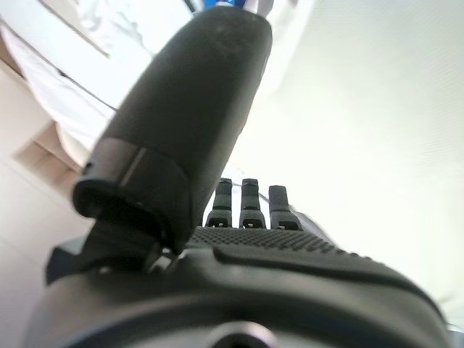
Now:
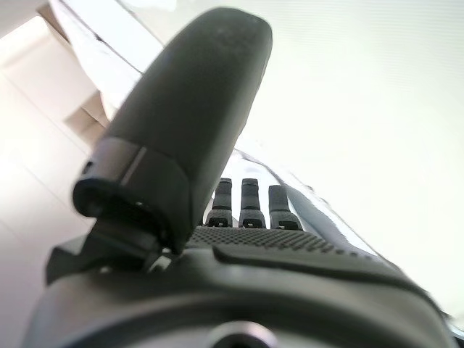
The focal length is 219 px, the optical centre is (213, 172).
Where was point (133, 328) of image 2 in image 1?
on the gripper
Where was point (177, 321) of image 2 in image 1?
on the gripper
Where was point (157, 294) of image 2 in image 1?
on the gripper
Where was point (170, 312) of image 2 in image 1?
on the gripper
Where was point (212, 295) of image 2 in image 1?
on the gripper
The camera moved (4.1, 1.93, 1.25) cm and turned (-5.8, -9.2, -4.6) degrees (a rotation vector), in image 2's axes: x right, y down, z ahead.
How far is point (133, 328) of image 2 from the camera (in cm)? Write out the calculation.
Match in image 1: it moves with the camera, so can't triangulate
Estimated depth: about 4.5 cm
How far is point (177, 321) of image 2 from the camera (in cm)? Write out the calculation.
Match in image 1: it moves with the camera, so can't triangulate
Estimated depth: about 4.7 cm
